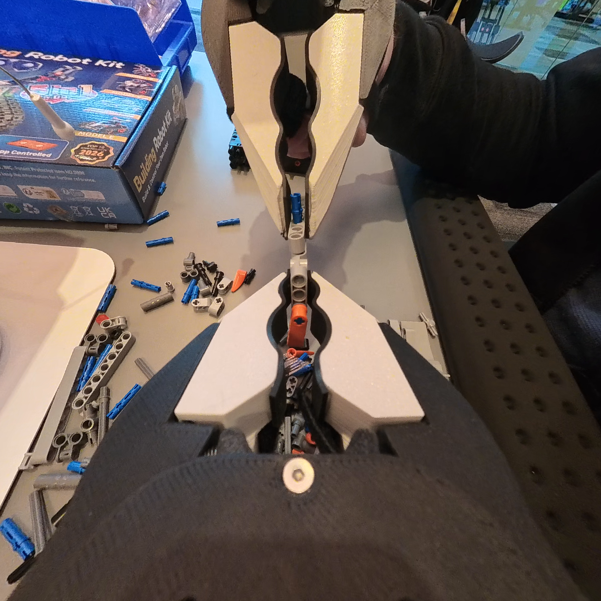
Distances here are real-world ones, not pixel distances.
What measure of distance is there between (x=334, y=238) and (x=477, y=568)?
0.261 metres

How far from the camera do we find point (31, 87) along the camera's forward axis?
24.8 cm

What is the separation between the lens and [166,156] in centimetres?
29.7

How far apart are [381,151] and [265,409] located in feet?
1.395

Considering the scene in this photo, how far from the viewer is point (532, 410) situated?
18.0 cm

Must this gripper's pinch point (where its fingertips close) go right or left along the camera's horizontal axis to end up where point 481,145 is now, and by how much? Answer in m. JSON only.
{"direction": "right", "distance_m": 0.190}

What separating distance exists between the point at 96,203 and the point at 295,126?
195 millimetres

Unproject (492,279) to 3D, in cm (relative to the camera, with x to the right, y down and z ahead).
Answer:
(18.5, -2.1, 24.3)

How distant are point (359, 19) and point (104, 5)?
346 mm

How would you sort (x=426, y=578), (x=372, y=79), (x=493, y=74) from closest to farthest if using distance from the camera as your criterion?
(x=426, y=578), (x=372, y=79), (x=493, y=74)

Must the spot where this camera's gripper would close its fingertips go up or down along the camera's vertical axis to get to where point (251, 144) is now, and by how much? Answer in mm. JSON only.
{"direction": "up", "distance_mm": 60}

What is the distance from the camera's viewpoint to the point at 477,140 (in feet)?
0.860

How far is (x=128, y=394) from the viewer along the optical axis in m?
0.170

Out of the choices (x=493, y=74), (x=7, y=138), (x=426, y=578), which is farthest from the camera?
(x=493, y=74)

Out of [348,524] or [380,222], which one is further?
[380,222]

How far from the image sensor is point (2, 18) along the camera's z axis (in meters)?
0.281

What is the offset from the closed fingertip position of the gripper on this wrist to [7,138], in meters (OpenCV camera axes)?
(-0.238, -0.116, 0.053)

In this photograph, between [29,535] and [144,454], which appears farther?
[29,535]

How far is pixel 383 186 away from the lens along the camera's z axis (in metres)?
0.337

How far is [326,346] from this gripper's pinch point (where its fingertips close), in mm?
75

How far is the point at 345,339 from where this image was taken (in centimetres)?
8.7

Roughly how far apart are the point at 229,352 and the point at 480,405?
193 millimetres

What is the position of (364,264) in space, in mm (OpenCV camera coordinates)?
(66, -37, 261)

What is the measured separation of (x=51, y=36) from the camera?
295 mm

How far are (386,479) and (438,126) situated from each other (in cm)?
30.8

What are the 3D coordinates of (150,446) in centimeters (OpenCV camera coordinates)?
(-3.4, 3.3, 5.8)

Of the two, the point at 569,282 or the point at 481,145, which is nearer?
the point at 569,282
